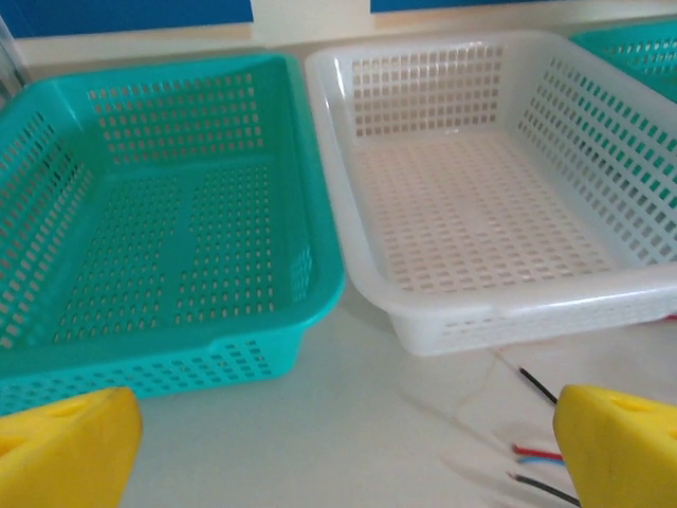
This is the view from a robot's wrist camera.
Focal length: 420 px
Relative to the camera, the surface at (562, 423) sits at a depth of 92 mm.
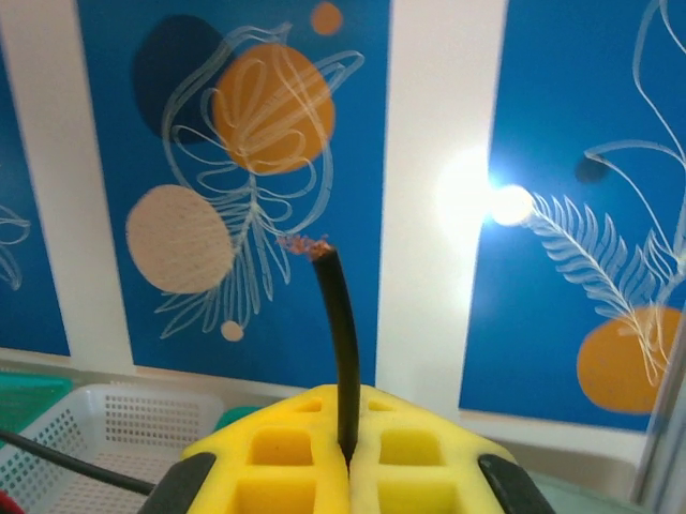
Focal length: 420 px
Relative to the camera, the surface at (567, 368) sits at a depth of 567 mm.
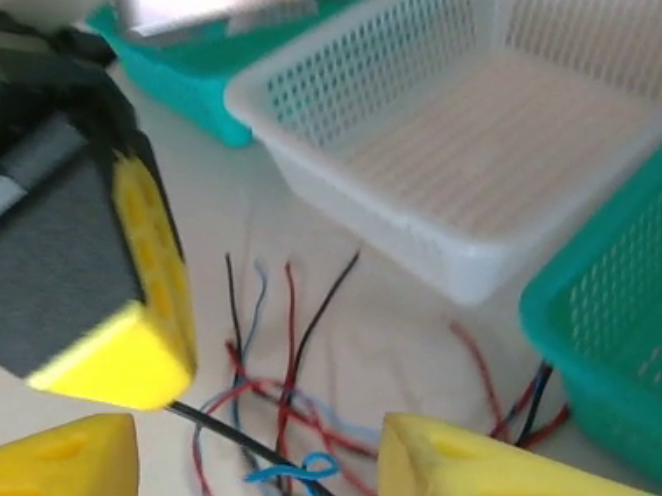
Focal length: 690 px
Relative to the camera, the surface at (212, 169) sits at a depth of 614 mm.
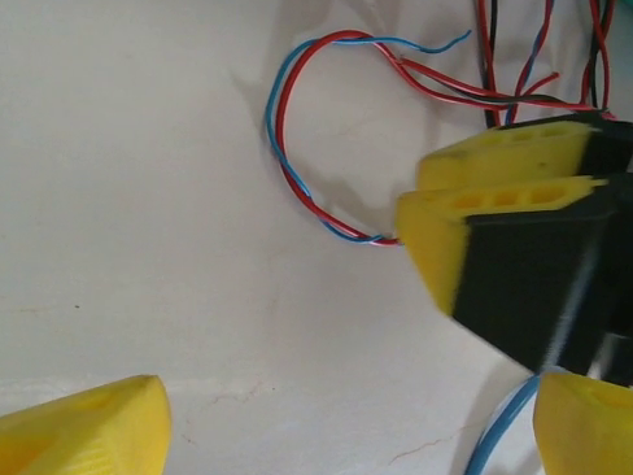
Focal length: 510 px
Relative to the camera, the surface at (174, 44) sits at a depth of 172 mm.
